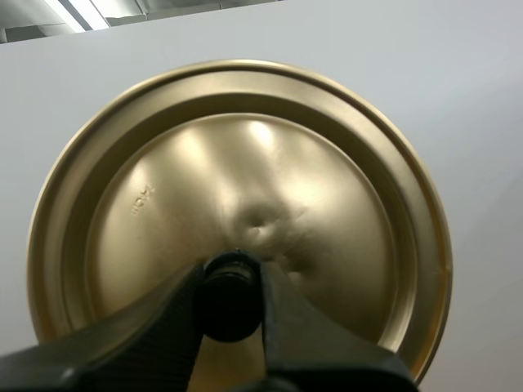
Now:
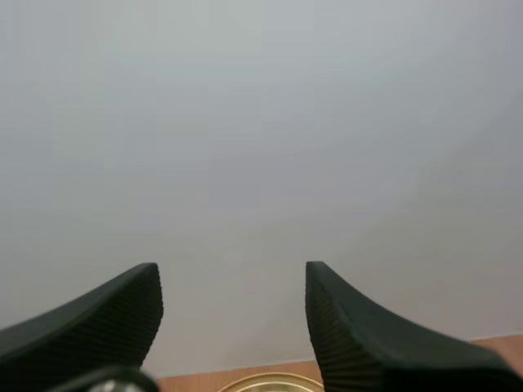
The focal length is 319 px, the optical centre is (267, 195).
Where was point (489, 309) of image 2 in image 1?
out of view
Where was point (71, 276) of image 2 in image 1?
out of view
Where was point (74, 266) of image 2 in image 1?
out of view
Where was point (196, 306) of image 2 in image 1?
out of view
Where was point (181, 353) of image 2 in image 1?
out of view
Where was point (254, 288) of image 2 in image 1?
out of view
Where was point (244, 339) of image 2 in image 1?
out of view
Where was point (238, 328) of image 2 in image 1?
out of view
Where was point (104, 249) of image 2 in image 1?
out of view
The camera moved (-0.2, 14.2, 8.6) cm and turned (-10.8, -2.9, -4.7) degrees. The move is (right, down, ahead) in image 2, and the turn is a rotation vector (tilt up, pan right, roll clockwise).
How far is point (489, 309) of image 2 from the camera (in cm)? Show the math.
In image 1: out of view, so can't triangulate
Depth by eye ≈ 47.4 cm
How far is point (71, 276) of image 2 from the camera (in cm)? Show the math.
In image 1: out of view, so can't triangulate
Depth by eye ≈ 44.0 cm
